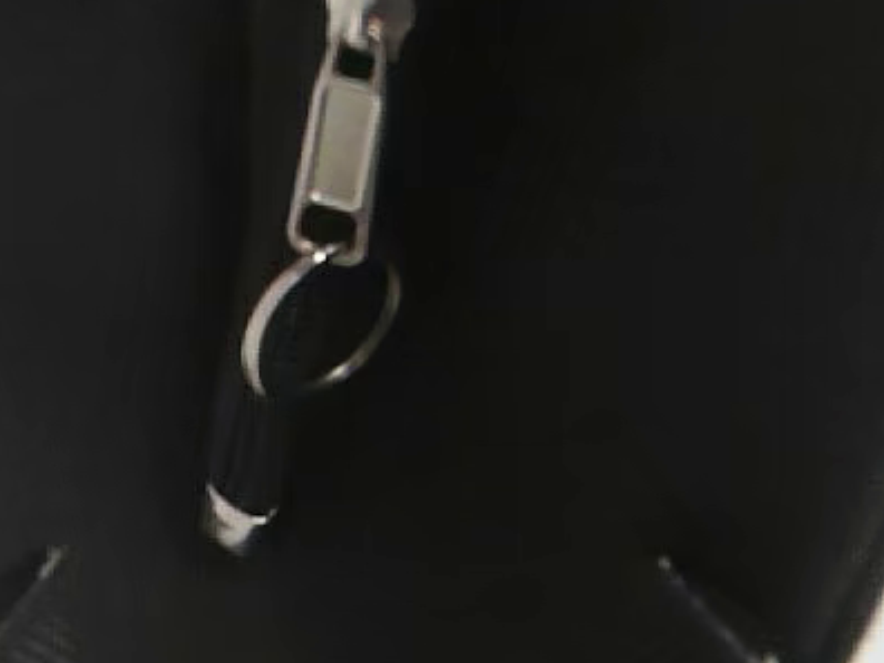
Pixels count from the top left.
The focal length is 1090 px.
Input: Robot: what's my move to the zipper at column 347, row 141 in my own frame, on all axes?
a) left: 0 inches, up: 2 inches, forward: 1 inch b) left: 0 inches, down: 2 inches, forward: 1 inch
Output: a
